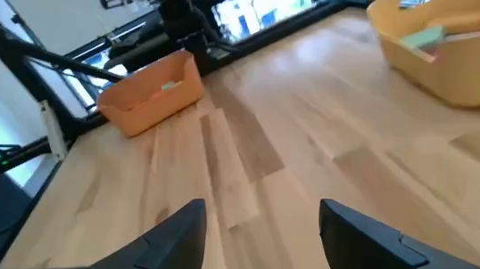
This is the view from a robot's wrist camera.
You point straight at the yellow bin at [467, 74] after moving 19.2 centimetres to the right and 3.9 centimetres up.
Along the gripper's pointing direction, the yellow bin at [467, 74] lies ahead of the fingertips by 17.0 centimetres.
